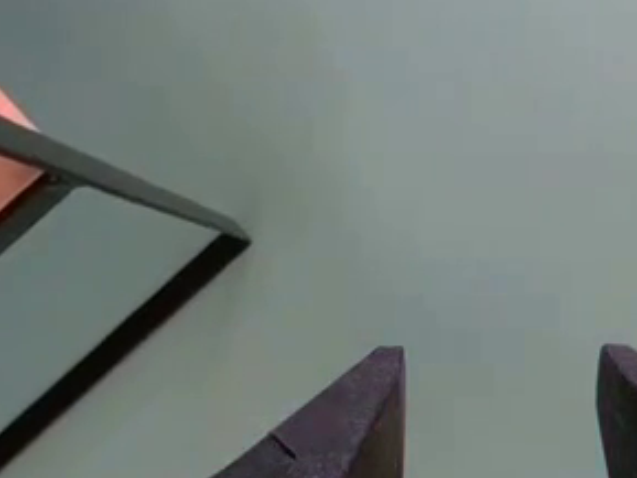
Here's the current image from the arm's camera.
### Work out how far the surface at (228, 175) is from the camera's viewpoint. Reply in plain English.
The z-distance from the camera to the surface at (228, 175) is 0.288 metres.

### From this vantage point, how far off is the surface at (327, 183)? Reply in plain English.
The distance between the lens and the surface at (327, 183) is 0.283 metres.

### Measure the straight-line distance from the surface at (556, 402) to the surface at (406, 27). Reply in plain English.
The distance separating the surface at (556, 402) and the surface at (406, 27) is roughly 0.159 metres.

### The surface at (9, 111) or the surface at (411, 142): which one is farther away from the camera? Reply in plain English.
Seen from the camera, of the surface at (9, 111) and the surface at (411, 142) the further one is the surface at (411, 142).

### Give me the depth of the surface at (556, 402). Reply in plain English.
Looking through the camera, the surface at (556, 402) is about 0.264 metres away.

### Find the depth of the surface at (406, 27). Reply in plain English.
Seen from the camera, the surface at (406, 27) lies at a depth of 0.285 metres.

